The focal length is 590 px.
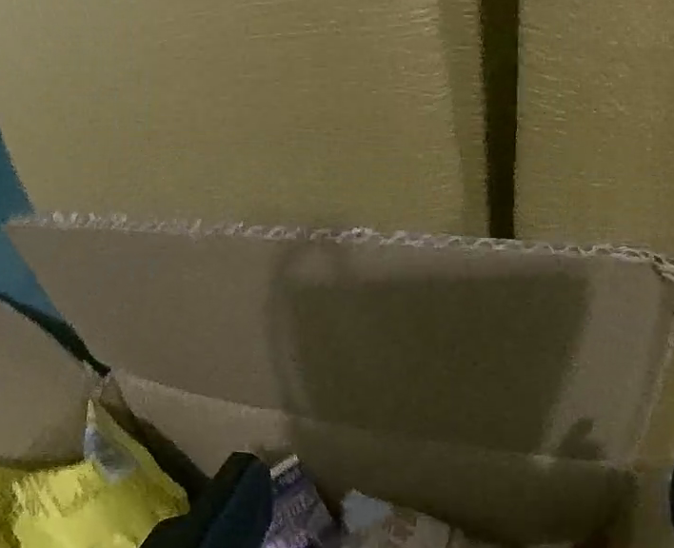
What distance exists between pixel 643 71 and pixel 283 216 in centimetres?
10.7

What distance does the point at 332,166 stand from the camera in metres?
0.154

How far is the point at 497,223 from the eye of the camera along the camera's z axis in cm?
15.3

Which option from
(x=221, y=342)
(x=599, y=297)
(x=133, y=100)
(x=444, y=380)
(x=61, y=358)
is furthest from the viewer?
(x=61, y=358)

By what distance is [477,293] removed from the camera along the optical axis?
0.524 ft

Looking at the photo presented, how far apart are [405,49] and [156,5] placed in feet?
0.228

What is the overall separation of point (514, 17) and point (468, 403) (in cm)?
13.3

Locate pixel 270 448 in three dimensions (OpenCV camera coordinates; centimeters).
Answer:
(-3.4, 8.3, 27.3)

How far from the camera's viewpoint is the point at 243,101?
15.1 cm

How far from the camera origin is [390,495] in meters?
0.257

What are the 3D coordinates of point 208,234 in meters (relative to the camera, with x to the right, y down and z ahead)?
(-0.041, -0.013, 0.185)

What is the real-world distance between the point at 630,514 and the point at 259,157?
177 millimetres

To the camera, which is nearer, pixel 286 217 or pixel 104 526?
pixel 286 217

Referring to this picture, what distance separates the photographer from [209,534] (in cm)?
8.7

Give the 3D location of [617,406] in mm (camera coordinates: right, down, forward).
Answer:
(91, 44, 174)

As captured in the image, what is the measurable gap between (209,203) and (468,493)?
161mm

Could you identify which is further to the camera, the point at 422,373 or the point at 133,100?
the point at 422,373

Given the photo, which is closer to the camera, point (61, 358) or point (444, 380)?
point (444, 380)

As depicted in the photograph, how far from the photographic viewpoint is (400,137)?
0.458 ft

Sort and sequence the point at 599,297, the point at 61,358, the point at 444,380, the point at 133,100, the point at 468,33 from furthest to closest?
the point at 61,358, the point at 444,380, the point at 133,100, the point at 599,297, the point at 468,33

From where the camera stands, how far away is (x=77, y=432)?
0.924 feet

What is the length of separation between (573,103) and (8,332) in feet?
0.996

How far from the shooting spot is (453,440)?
223 mm
